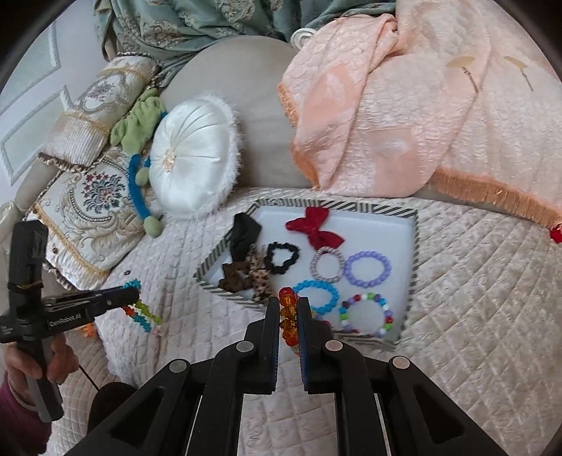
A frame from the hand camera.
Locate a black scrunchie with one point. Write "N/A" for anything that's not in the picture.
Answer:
(281,257)
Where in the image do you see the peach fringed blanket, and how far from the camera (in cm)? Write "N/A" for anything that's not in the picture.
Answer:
(403,116), 29.1 cm
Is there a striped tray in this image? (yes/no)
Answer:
yes
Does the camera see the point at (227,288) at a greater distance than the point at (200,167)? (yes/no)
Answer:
no
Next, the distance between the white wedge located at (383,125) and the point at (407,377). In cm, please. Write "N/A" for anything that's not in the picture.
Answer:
N/A
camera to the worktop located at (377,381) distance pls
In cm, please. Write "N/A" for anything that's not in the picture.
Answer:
N/A
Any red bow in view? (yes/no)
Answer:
yes
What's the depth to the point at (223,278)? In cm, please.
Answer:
37.6 cm
